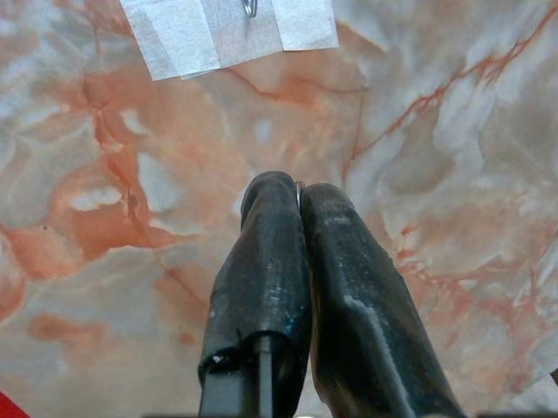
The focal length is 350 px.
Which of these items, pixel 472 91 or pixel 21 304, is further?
pixel 472 91

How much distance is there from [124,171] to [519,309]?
48.2 centimetres

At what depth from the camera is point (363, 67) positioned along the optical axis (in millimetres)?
222

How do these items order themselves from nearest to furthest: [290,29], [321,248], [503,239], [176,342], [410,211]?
1. [321,248]
2. [290,29]
3. [176,342]
4. [410,211]
5. [503,239]

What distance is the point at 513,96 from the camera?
28.2cm

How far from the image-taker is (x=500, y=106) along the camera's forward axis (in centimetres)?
28.1

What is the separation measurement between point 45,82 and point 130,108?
3.7 centimetres

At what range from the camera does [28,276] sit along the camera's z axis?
192mm

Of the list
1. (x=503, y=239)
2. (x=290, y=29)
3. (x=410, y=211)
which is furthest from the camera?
(x=503, y=239)

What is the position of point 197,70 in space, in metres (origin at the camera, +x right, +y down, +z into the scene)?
(-0.042, -0.069, 0.186)

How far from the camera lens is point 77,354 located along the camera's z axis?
0.728 feet

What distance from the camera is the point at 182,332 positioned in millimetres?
247

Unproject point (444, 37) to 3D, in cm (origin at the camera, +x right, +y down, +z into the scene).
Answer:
(11.2, -11.0, 23.6)

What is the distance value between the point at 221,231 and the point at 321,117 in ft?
0.316

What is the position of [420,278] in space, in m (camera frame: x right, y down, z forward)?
(0.135, 0.071, 0.332)

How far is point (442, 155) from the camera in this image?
0.278 metres

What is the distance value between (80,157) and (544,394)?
1092 mm

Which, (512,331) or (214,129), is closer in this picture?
(214,129)

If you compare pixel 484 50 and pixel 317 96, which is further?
pixel 484 50

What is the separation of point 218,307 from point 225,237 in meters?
0.173

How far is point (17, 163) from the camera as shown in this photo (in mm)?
171

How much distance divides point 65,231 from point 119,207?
30 mm

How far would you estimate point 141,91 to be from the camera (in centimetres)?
18.0
